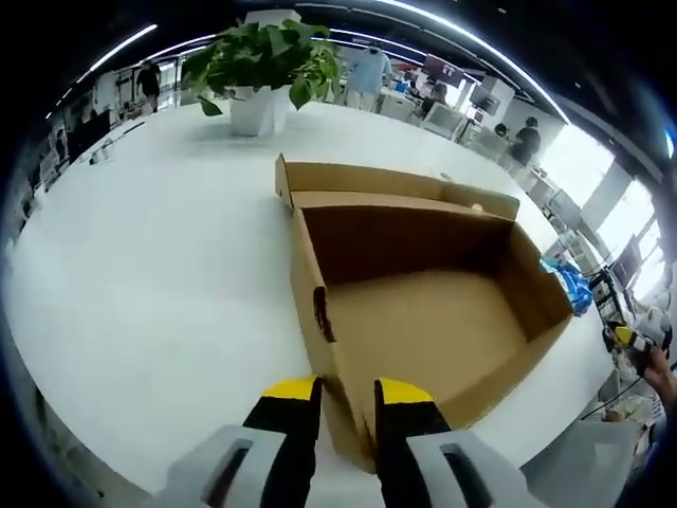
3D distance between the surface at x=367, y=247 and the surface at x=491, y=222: 6 inches
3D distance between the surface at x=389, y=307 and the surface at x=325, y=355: 4 inches
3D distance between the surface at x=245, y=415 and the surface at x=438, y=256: 10 inches
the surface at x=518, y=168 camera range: 93 inches
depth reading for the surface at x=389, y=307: 8 inches
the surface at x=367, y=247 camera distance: 7 inches
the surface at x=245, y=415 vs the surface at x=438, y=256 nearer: the surface at x=245, y=415
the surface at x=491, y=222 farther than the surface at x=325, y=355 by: 4 inches
